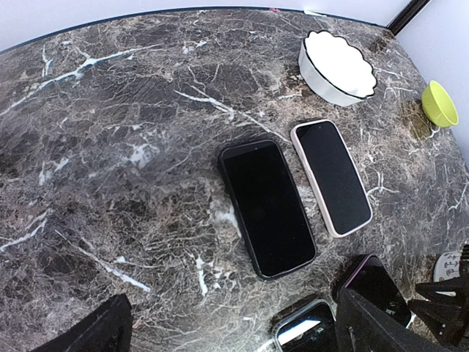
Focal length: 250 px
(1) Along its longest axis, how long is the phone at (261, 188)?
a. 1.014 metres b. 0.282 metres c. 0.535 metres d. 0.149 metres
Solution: d
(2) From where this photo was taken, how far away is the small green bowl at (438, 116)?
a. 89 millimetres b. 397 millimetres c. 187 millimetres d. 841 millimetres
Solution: b
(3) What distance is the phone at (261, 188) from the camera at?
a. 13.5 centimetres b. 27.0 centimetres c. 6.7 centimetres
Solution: b
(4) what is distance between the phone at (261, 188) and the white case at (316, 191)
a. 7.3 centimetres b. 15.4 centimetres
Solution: a
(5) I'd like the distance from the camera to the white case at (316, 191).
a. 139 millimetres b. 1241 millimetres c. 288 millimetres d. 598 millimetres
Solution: c
